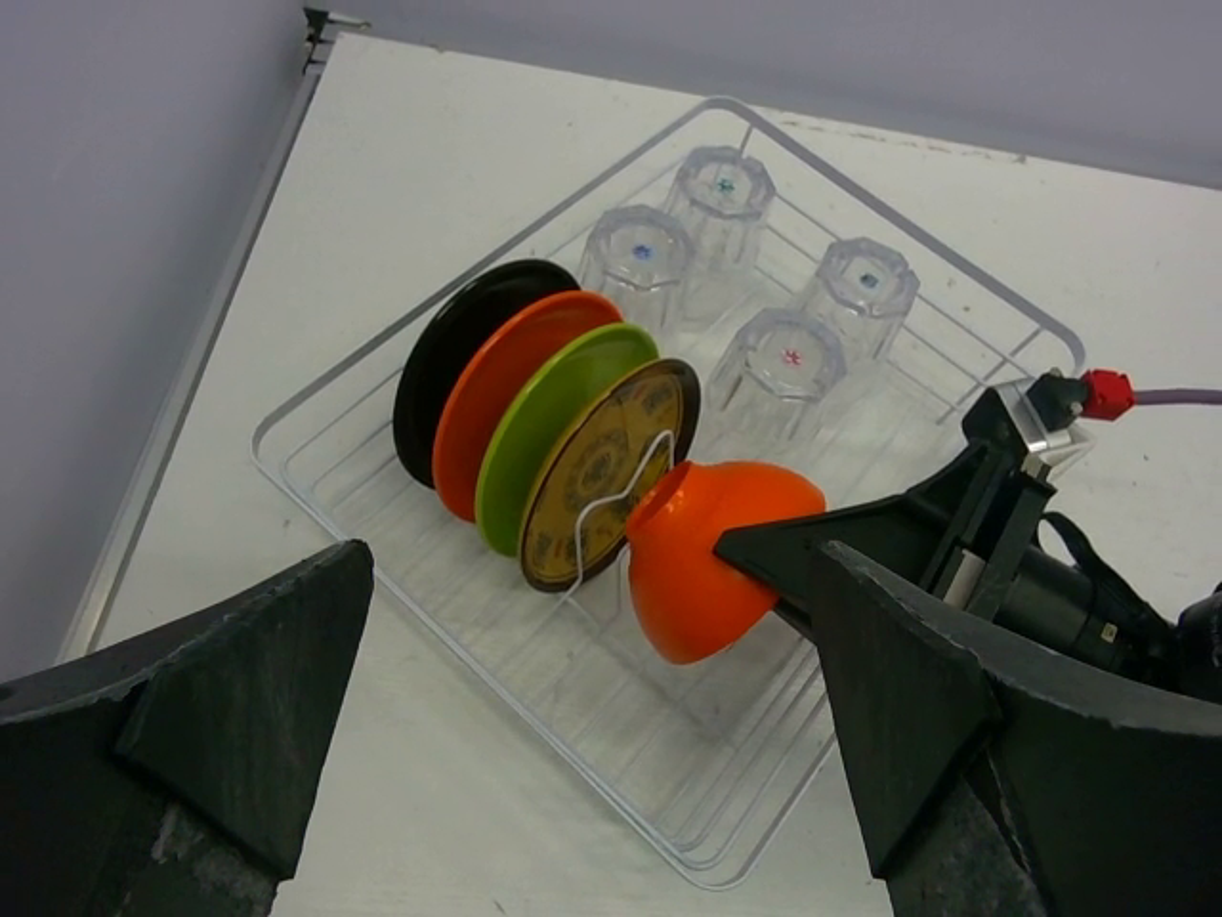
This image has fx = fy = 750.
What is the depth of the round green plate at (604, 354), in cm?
39.6
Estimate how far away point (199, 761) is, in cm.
8.8
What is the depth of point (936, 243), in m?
0.64
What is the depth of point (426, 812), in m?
0.40
